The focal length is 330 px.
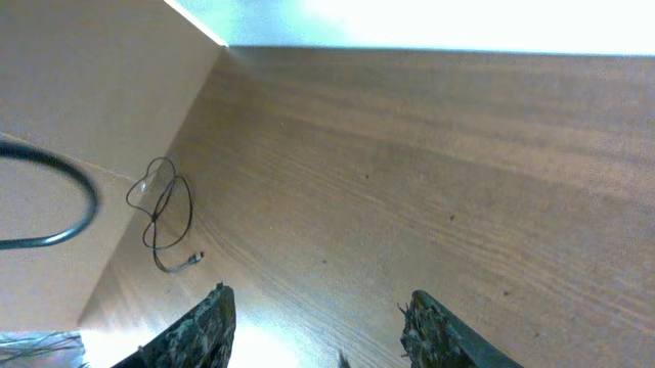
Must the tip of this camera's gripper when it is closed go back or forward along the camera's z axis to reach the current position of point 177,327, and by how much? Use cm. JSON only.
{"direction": "back", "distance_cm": 2.7}

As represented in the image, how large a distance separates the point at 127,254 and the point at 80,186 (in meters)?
0.188

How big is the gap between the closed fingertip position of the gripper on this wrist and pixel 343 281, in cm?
34.8

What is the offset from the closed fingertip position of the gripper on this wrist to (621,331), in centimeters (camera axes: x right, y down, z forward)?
(23.9, 8.5, 17.1)

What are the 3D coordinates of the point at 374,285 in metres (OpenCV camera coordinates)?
(0.060, 0.124, 0.402)

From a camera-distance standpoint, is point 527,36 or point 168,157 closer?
point 527,36

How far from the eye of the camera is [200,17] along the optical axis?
0.794m

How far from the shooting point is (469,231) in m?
0.360

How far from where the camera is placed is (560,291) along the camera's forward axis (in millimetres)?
296

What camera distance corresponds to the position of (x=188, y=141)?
815mm

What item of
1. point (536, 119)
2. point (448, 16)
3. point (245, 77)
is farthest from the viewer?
point (245, 77)

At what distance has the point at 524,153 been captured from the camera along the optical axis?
14.01 inches

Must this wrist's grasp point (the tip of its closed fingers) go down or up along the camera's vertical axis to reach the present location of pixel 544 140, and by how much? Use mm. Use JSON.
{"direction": "up", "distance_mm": 80}

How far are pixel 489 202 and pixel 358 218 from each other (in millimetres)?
163

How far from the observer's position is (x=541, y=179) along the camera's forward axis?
33.7 centimetres

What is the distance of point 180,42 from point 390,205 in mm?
694

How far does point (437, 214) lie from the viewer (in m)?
0.388

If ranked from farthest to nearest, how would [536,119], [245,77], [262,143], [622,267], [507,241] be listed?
1. [245,77]
2. [262,143]
3. [536,119]
4. [507,241]
5. [622,267]

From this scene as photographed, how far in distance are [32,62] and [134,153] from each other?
0.844 feet

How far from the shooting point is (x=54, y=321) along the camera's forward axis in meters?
0.796

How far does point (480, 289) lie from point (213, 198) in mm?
509

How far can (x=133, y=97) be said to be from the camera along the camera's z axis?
77.4cm

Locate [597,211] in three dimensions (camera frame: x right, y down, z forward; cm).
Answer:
(25.0, 2.6, 30.2)

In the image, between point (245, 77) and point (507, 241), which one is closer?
point (507, 241)

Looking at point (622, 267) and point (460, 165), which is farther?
point (460, 165)

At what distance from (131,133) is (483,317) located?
0.817 metres

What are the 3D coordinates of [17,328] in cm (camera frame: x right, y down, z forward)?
(-69.6, 33.0, 74.8)
